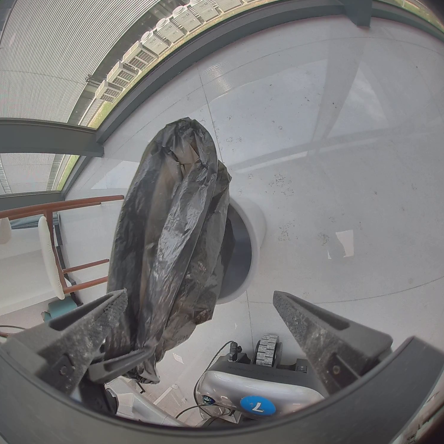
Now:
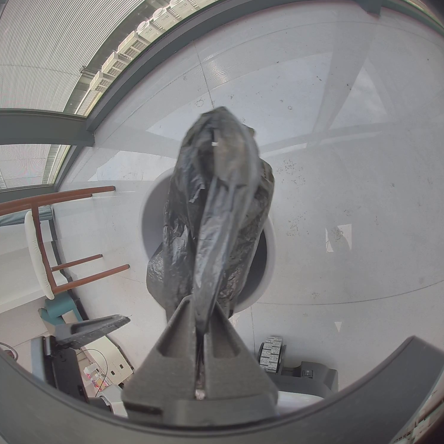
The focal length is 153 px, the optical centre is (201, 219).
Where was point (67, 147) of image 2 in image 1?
[76, 156]
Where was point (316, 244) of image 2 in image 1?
[305, 248]
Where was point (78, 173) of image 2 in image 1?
[86, 182]
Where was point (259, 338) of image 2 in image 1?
[257, 336]
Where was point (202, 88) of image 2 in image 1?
[204, 109]
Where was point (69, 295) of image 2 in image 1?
[71, 298]
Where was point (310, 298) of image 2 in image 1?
[301, 297]
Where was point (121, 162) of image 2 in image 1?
[130, 173]
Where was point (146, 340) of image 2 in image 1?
hidden
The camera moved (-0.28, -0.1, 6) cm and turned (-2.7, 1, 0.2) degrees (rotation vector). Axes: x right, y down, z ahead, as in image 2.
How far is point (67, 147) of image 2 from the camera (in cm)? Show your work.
Same point in image 1: (76, 156)
Lens distortion: too large to triangulate
Depth ≈ 90.8 cm
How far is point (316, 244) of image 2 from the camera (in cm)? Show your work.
Same point in image 1: (305, 248)
Lens distortion: too large to triangulate
Depth ≈ 32.3 cm
